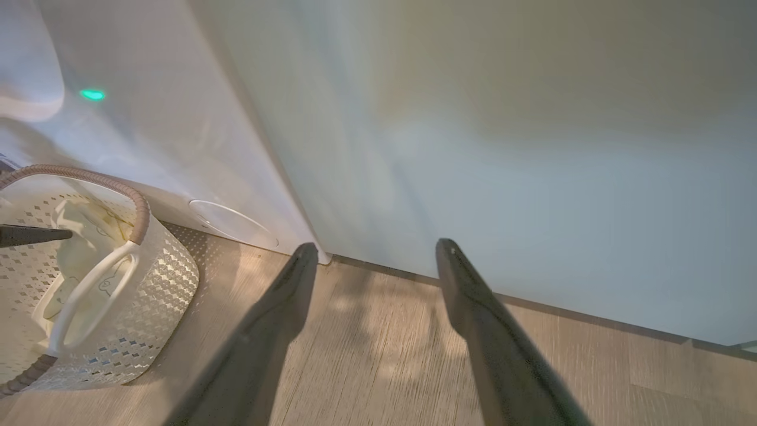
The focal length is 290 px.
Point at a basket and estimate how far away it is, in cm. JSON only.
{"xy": [160, 278], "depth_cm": 32.1}
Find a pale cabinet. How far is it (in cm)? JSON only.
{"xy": [532, 148], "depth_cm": 13.5}
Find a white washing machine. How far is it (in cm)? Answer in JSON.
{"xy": [148, 119], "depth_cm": 19.8}
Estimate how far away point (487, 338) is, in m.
0.07
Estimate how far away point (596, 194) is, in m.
0.15
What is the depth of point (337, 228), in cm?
26.6
